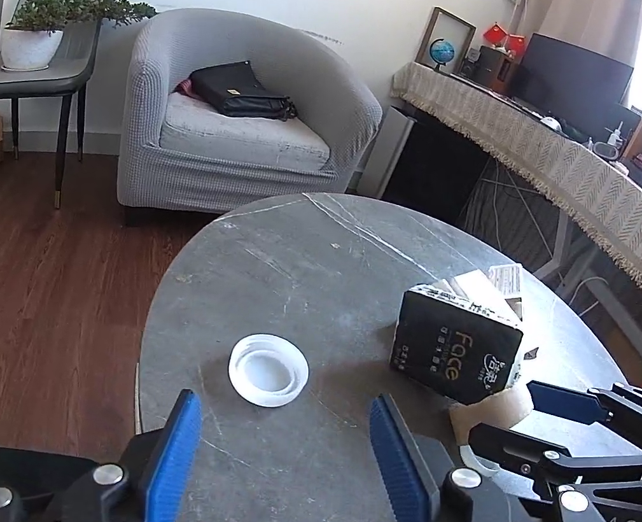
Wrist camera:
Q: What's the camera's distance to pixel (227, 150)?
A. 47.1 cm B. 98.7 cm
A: B. 98.7 cm
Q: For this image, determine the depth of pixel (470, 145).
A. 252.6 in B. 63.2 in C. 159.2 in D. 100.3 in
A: B. 63.2 in
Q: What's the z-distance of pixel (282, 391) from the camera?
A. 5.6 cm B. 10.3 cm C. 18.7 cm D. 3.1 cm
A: C. 18.7 cm
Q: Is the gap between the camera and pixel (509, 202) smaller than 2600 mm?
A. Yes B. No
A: A. Yes
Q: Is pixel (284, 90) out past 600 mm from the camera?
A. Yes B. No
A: A. Yes
